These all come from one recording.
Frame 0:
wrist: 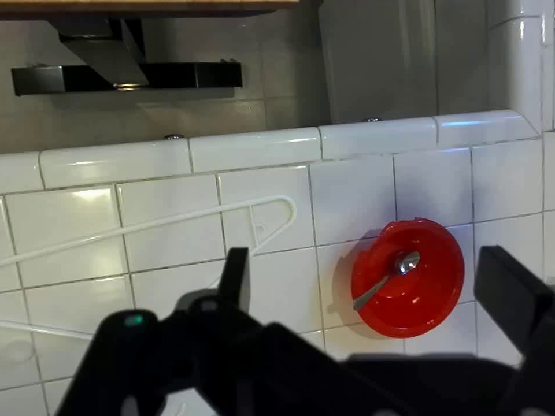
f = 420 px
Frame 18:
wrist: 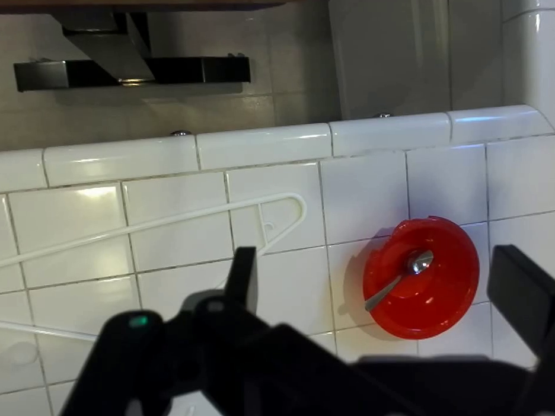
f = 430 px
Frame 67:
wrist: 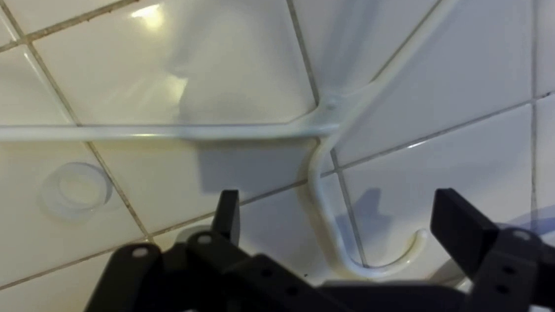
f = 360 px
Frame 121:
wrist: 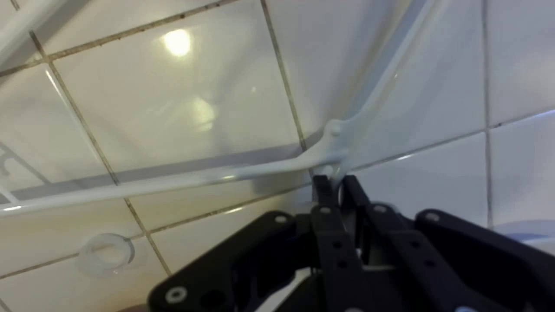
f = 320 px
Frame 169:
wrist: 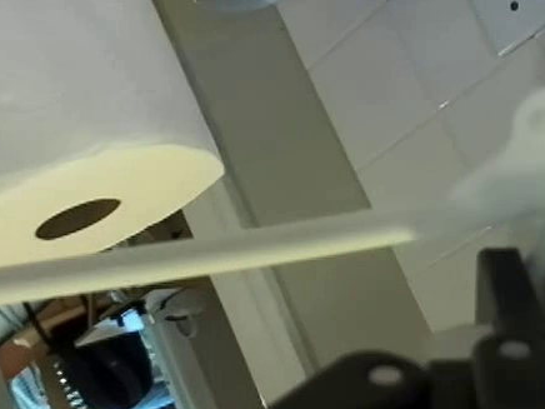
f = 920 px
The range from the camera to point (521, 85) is 714 millimetres.
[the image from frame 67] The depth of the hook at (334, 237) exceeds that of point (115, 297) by 120 millimetres.
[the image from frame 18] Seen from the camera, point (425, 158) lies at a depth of 525 millimetres.
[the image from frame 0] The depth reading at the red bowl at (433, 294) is 537 millimetres.
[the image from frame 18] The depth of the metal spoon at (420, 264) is 534 millimetres.
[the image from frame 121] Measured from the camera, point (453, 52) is 172 millimetres away.
